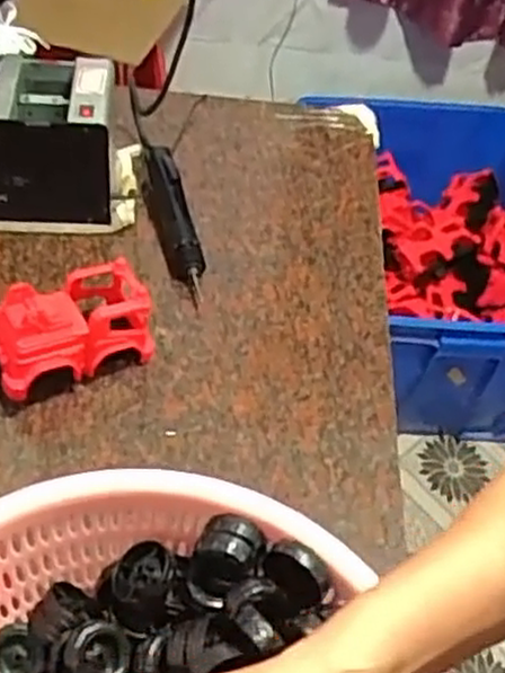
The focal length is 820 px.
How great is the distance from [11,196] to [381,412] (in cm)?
45.3

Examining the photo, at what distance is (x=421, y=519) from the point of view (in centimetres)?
144.9

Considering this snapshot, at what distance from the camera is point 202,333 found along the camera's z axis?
849 millimetres

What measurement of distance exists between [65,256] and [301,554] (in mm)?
478

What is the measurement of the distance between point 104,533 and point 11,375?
0.203 meters

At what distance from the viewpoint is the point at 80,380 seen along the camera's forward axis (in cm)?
78.5

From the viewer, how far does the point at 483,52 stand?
1.899 m

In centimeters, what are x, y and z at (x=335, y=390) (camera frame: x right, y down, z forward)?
(8.1, 5.3, 82.2)

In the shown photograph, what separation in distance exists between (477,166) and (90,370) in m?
1.127

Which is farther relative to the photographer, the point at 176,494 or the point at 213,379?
the point at 213,379

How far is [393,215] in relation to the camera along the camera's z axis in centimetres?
159.3

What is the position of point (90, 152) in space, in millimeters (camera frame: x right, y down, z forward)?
(-169, -192, 852)

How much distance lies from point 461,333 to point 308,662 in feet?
3.386

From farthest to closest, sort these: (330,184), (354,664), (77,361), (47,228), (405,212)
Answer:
(405,212), (330,184), (47,228), (77,361), (354,664)

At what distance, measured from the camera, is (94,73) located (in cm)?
86.6

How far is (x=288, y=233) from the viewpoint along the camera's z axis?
955 millimetres

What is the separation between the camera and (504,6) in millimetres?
1826

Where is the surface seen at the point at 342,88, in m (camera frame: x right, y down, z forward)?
(0.199, -0.553, 1.840)

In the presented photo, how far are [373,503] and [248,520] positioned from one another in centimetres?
19.7

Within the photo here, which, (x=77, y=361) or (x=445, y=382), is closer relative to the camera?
(x=77, y=361)

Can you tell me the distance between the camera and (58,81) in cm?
90.6

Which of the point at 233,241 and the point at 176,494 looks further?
the point at 233,241

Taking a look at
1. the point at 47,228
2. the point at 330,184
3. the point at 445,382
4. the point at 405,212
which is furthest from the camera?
the point at 405,212
